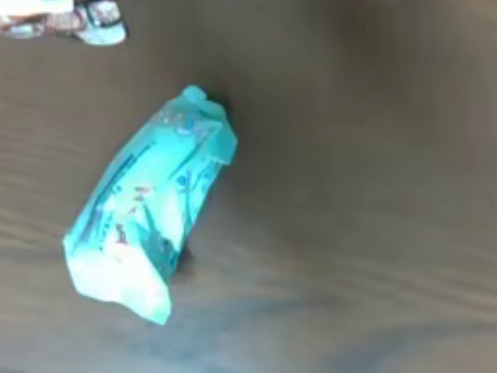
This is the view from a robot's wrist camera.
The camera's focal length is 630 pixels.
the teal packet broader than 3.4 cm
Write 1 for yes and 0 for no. 1
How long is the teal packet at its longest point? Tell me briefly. close to 12.3 cm
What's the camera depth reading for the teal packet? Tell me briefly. Its depth is about 29.0 cm.
